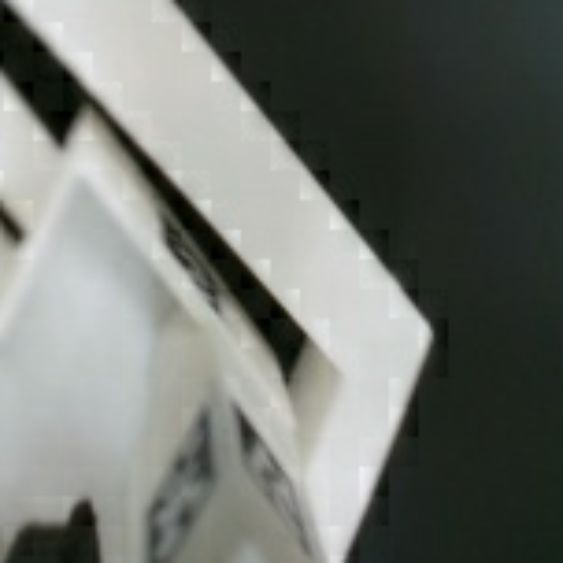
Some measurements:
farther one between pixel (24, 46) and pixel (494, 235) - pixel (494, 235)
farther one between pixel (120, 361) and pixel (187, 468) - pixel (120, 361)
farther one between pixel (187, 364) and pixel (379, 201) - pixel (379, 201)
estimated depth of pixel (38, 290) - 168 mm
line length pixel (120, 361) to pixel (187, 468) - 57 mm
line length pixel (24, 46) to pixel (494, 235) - 147 mm
